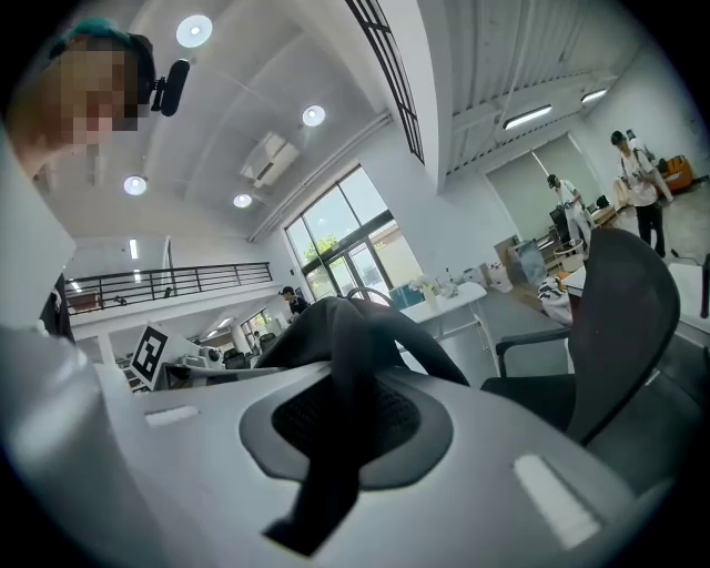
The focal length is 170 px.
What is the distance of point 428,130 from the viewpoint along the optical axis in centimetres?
165.0

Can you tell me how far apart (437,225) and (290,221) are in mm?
4668

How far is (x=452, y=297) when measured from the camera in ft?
4.072

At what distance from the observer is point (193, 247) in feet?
12.352

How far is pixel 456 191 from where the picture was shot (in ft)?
10.465

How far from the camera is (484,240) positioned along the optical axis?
120.12 inches

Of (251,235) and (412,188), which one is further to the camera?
(251,235)

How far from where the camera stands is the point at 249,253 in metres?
5.468

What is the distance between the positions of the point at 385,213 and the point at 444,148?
2451mm

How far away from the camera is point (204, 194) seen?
12.218 ft

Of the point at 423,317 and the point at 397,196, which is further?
the point at 397,196

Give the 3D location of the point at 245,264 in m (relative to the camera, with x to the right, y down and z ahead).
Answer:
(-3.515, -0.488, 5.185)

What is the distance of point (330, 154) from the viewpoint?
12.811 ft

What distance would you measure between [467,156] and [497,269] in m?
2.376

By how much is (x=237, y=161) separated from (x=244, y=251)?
295.0 centimetres

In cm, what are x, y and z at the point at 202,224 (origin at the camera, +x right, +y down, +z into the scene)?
(-450.4, -167.1, 405.3)
